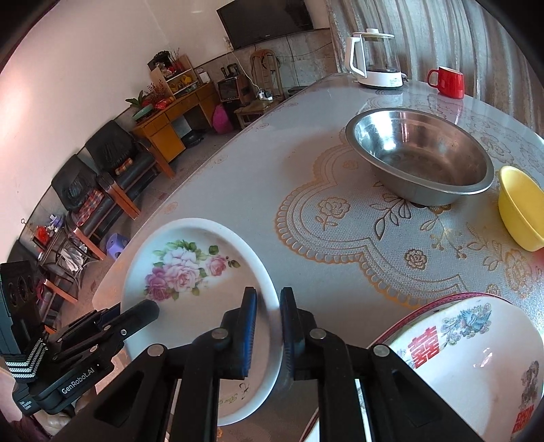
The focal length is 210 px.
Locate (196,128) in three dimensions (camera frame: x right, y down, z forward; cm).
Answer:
(-105.8, -163.7, 270.2)

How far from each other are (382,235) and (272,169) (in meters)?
0.170

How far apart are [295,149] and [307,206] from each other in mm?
126

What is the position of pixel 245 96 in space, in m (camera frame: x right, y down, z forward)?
(-0.245, -1.623, 1.999)

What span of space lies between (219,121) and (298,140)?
250.2cm

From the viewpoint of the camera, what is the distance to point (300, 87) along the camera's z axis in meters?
1.613

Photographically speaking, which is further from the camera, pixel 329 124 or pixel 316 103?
pixel 316 103

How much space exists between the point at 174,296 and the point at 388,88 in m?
0.629

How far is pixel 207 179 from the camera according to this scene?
12.44 inches

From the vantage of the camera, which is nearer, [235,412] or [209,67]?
[235,412]

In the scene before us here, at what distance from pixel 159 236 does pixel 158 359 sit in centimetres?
11.1

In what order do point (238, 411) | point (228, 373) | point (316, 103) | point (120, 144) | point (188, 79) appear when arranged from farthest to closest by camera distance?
1. point (188, 79)
2. point (120, 144)
3. point (316, 103)
4. point (238, 411)
5. point (228, 373)

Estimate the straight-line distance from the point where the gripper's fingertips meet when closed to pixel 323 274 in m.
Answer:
0.059

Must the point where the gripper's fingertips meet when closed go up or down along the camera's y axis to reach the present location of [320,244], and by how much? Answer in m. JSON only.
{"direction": "up", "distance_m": 0.030}

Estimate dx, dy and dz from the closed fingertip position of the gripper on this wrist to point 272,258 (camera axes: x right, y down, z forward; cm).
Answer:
(0.4, -1.7, 6.2)

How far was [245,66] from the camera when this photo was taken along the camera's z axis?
5.748ft

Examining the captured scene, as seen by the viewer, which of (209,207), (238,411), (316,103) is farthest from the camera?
(316,103)

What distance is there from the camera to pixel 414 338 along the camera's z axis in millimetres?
83

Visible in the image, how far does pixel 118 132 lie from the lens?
1.841m

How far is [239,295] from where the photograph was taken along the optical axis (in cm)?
13.9

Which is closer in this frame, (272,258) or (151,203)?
(272,258)

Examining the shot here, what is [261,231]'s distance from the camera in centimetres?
21.4

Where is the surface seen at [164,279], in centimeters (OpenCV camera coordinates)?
(-8.9, 3.6, 16.3)

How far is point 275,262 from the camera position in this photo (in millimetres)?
188

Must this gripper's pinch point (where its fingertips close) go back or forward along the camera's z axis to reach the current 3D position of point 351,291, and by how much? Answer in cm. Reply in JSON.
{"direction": "forward", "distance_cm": 2.1}

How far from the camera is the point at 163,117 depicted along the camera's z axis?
197.6 cm

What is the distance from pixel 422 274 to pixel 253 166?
0.257 m
